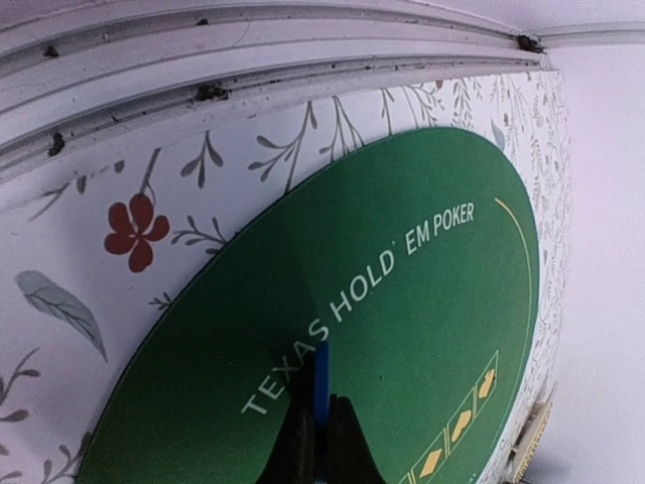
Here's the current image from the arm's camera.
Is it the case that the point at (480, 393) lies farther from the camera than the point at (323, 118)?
Yes

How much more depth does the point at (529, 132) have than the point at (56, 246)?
20.4 centimeters

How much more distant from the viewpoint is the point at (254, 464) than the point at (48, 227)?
4.5 centimeters

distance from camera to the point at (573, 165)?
45.0 centimeters

